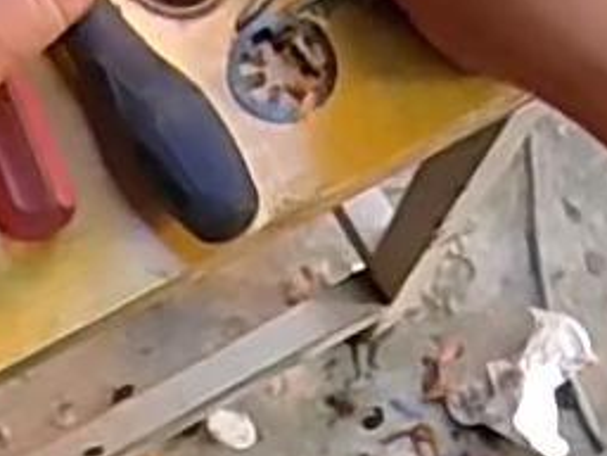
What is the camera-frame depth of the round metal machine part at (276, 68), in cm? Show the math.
Edge pixels: (227, 69), (338, 69)
Real span parallel to the image plane ~ 3.3 cm
Span in the image = 338 - 227 = 111 px
Focal length ~ 1400 px
Distance = focal length * real span / span in the image = 1400 * 3.3 / 111 = 41.6 cm
